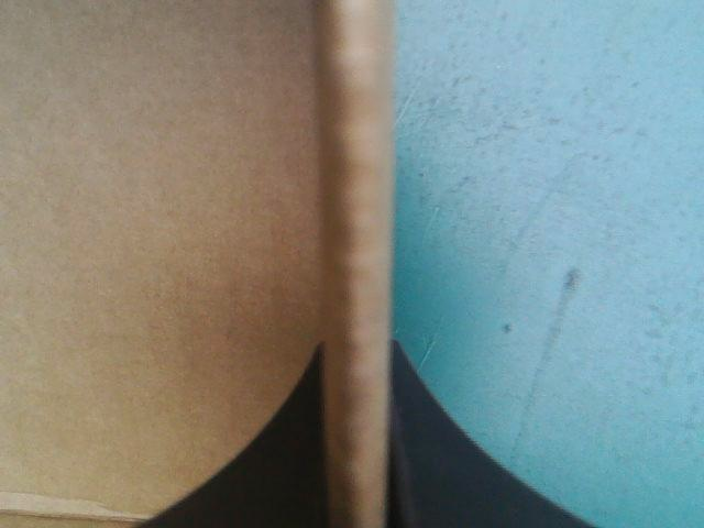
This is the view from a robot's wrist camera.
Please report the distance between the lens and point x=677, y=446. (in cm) 25.6 cm
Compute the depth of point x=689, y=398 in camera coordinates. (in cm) 25.5 cm
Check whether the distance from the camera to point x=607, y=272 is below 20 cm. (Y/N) N
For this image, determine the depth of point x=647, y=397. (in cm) 25.8 cm
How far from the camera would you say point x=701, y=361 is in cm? 25.4 cm
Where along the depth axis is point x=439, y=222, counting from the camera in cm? 26.9 cm
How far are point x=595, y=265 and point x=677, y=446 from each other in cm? 9.2 cm
